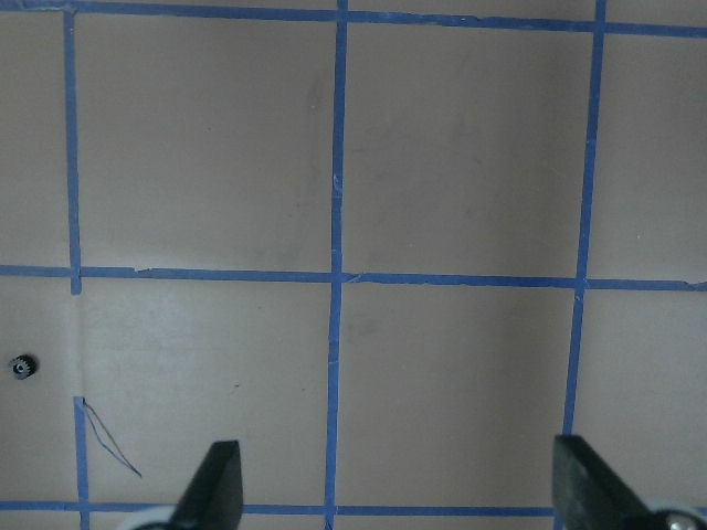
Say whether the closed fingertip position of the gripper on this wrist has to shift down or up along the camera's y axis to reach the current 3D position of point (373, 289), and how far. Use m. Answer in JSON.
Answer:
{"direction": "up", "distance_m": 0.034}

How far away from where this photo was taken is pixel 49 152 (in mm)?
469

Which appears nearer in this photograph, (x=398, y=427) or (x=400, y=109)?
(x=400, y=109)

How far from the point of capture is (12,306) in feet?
1.592

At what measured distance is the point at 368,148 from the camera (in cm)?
47.8

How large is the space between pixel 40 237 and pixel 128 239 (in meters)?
0.082

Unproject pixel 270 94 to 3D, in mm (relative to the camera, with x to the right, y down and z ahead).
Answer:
(-78, -156, 469)

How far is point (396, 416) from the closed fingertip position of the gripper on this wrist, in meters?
0.363

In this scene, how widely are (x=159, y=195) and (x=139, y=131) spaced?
0.060 metres

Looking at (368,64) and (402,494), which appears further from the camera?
(402,494)

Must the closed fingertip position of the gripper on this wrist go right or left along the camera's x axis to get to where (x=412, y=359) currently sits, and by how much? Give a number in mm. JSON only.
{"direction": "right", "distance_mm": 44}

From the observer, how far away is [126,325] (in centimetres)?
49.1

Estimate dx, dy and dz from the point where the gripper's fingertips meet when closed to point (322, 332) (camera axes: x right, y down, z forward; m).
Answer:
(-0.044, 0.008, 0.338)

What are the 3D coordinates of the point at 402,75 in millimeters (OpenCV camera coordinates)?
(43, -174, 471)

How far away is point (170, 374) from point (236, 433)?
87 millimetres

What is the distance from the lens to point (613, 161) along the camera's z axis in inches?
19.15

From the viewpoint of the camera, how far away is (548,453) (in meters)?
0.520

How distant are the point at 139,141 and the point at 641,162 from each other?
18.50 inches

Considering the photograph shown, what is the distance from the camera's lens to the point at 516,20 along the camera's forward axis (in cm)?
46.8

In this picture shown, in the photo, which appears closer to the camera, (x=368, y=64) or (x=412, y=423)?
(x=368, y=64)

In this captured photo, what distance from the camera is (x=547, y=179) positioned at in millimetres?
487

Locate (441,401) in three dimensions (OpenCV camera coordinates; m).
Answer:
(0.085, 0.135, 0.510)

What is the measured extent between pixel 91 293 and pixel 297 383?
214 millimetres

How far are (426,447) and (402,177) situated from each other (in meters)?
0.269

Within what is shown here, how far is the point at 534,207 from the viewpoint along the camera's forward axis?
0.489 meters
